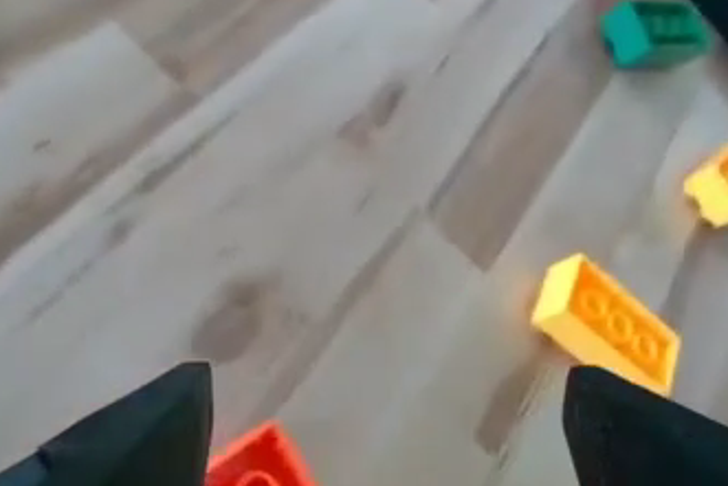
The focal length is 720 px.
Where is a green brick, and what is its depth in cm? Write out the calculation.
Location: (652, 29)
Opposite edges: (655, 1), (655, 64)
Span in the image = 64 − 1 = 63 px
True span ≈ 3.5 cm
Depth = focal length × true span ÷ span in the image = 720 × 3.5 ÷ 63 = 40.0 cm
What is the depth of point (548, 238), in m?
0.329
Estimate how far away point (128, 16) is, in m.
0.263
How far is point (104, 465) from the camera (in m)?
0.072
